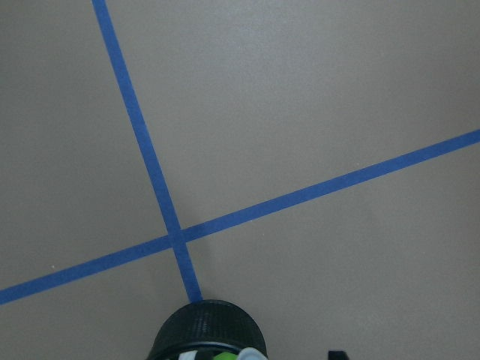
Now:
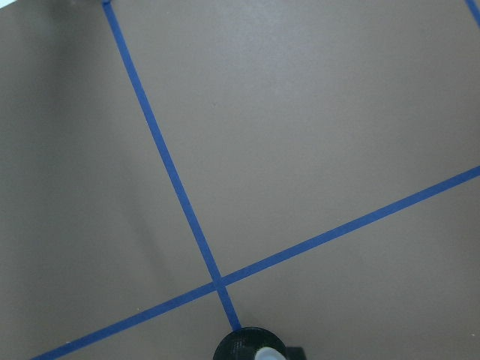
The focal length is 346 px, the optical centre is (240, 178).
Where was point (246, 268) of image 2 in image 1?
[218, 220]
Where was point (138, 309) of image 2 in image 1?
[53, 266]
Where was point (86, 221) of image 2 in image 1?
out of view
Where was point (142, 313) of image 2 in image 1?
[59, 272]
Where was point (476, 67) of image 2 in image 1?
out of view
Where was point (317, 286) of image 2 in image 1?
[315, 252]
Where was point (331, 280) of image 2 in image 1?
[335, 244]
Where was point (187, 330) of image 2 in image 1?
[123, 301]
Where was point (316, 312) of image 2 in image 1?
[311, 287]
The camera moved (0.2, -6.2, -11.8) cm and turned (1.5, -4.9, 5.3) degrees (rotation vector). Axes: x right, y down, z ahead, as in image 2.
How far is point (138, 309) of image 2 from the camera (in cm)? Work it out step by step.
Same point in image 1: (53, 266)
Lens distortion: small
Corrected for the turn = (53, 266) rotated by (-1.5, 4.9, -5.3) degrees = (97, 287)
Disparity in x = 97 - 138 = -41 px
Pixels from centre = 97 - 240 = -143 px
Depth = (focal length × move right - pixels from centre × move ahead) / disparity = (346 × 0.2 - (-143) × (-11.8)) / (-41) = (69.2 - 1687.4) / (-41) = -1618.2 / (-41) = 39.5 cm
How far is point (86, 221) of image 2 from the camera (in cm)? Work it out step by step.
Same point in image 1: out of view, so can't triangulate
Estimated depth ≈ 40.5 cm
